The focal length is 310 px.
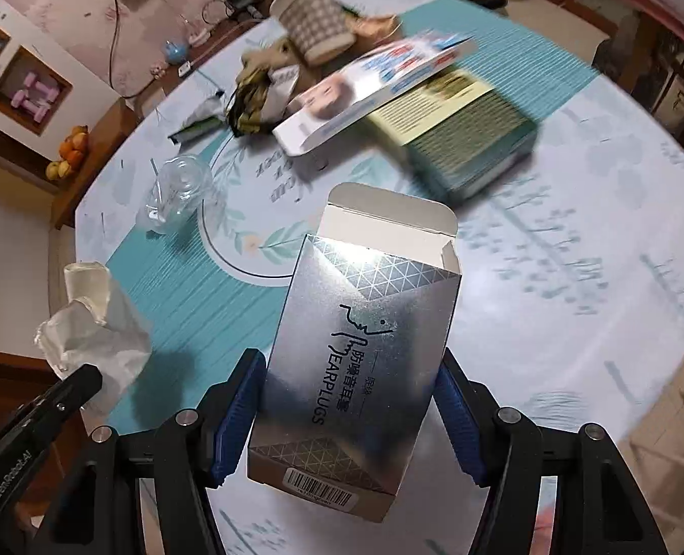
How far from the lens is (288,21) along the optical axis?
22.5cm

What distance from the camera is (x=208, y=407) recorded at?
0.080 metres

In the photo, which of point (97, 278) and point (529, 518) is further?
point (97, 278)

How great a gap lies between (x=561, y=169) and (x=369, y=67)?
0.511ft

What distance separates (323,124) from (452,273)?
0.477 ft

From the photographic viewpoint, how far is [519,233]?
17.3 centimetres

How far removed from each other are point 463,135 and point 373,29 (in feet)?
0.505

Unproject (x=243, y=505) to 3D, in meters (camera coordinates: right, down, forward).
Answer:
(-0.073, 0.169, 0.178)

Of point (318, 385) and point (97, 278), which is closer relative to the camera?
point (318, 385)

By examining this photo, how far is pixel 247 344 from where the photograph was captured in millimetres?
210

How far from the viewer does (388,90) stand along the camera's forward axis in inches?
7.30

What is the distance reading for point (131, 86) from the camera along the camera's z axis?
104.2 centimetres

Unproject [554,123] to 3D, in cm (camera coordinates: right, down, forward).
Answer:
(16.6, -12.2, 18.2)

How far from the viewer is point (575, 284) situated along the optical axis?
0.154 m

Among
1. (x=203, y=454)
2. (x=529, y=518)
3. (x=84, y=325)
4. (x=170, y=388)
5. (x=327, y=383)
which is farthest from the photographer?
(x=170, y=388)

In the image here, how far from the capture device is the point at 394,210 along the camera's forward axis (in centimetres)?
12.4

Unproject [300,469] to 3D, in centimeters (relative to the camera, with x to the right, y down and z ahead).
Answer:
(-1.5, 6.8, 9.6)

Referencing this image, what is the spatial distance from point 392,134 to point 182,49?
4.818 ft

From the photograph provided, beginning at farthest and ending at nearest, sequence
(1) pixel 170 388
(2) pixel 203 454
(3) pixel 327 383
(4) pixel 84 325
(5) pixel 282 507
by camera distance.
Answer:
(1) pixel 170 388 → (5) pixel 282 507 → (4) pixel 84 325 → (3) pixel 327 383 → (2) pixel 203 454

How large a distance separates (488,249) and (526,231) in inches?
1.20

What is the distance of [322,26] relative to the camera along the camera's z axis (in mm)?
217

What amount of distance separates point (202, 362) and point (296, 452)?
0.151m

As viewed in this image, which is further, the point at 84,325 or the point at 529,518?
the point at 84,325
